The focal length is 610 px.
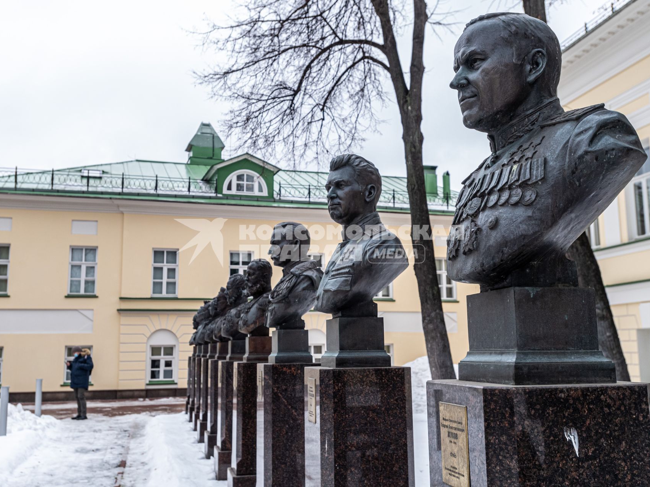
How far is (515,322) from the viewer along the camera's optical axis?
82.8 inches

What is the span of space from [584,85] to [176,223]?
41.2 feet

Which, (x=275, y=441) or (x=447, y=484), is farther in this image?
(x=275, y=441)

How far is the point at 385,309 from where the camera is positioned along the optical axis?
21.1 metres

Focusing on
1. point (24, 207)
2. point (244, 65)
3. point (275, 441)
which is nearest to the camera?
point (275, 441)

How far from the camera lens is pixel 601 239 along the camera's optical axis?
1387cm

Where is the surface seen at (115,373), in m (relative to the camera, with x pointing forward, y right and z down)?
(18.72, -6.41, 3.98)

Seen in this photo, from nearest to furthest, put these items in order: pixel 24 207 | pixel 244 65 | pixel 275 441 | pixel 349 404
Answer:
pixel 349 404 → pixel 275 441 → pixel 244 65 → pixel 24 207

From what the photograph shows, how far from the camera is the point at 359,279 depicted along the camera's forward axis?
3782 millimetres

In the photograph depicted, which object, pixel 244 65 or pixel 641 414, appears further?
pixel 244 65

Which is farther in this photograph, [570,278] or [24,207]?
[24,207]

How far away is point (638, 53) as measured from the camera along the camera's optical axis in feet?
40.2

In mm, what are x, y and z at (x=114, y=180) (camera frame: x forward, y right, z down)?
(21292, -7319, -2180)

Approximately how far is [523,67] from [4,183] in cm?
2091

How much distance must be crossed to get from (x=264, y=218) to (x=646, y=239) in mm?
11790

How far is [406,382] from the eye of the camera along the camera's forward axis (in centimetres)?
369

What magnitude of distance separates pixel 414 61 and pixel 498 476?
7.74 metres

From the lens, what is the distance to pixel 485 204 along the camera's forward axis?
2.29 metres

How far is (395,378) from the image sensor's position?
11.9 feet

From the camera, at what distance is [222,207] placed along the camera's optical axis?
20.1m

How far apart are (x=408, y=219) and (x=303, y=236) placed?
16.1 metres

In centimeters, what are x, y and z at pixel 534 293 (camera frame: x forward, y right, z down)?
(213, 72, 17)

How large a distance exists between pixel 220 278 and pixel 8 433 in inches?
448
